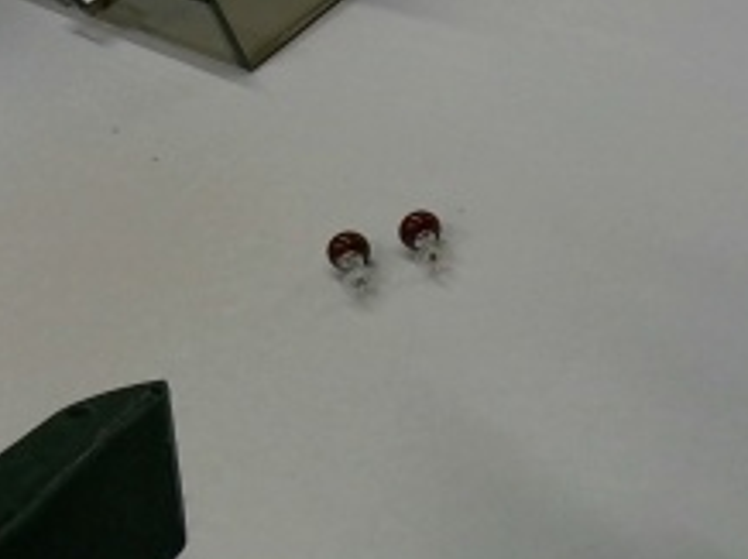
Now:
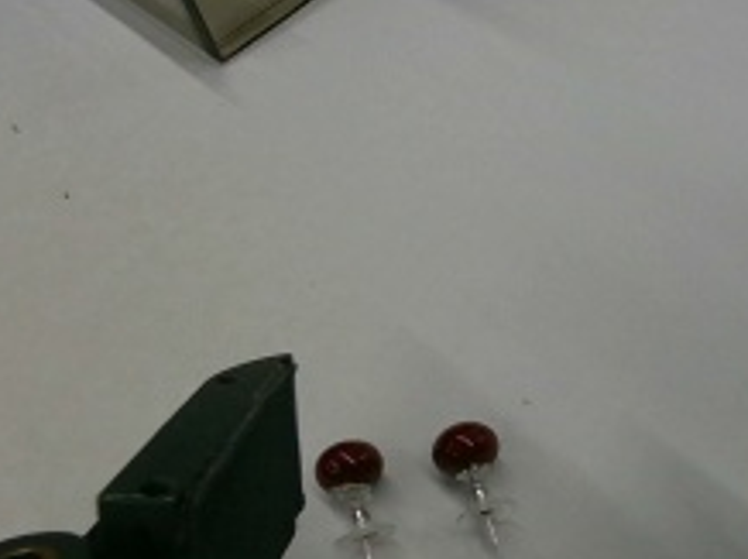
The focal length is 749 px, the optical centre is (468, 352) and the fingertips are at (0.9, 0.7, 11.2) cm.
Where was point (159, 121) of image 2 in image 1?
[212, 111]
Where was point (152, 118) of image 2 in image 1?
[207, 110]
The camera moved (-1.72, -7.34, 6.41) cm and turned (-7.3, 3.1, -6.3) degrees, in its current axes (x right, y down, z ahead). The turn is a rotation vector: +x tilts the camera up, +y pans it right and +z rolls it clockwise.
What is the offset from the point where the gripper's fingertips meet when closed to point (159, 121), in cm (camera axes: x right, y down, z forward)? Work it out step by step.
Match in image 1: (212, 111)
Lens distortion: small
With the camera's turn undone = (212, 111) rotated by (7.3, -3.1, 6.3) degrees = (186, -37)
Shift in y = -37 - 121 = -158 px
Pixels from centre = -37 - 352 = -389 px
Depth = (focal length * move down - pixels from centre * move ahead) / shift = (749 * (-7.34) - (-389) * 6.41) / (-158) = (-5497.66 - (-2493.49)) / (-158) = -3004.17 / (-158) = 19.0 cm
Right of the camera = (x - centre x) * depth / focal length = (159 - 468) * 19.0 / 749 = -7.8 cm
Down from the camera = (y - centre y) * depth / focal length = (121 - 352) * 19.0 / 749 = -5.9 cm
Offset = (right, down, depth) - fingertips = (-7.8, -5.9, 19.0) - (0.9, 0.7, 11.2) = (-8.7, -6.6, 7.8) cm
Would the fingertips close on that exact spot? no
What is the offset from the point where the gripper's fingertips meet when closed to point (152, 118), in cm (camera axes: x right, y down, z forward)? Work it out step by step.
Match in image 1: (207, 110)
Lens distortion: small
With the camera's turn undone = (207, 110) rotated by (7.3, -3.1, 6.3) degrees = (181, -39)
Shift in y = -39 - 118 = -157 px
Pixels from centre = -39 - 352 = -391 px
Depth = (focal length * move down - pixels from centre * move ahead) / shift = (749 * (-7.34) - (-391) * 6.41) / (-157) = (-5497.66 - (-2506.31)) / (-157) = -2991.35 / (-157) = 19.1 cm
Right of the camera = (x - centre x) * depth / focal length = (152 - 468) * 19.1 / 749 = -8.1 cm
Down from the camera = (y - centre y) * depth / focal length = (118 - 352) * 19.1 / 749 = -6.0 cm
Offset = (right, down, depth) - fingertips = (-8.1, -6.0, 19.1) - (0.9, 0.7, 11.2) = (-9.0, -6.7, 7.9) cm
Would the fingertips close on that exact spot? no
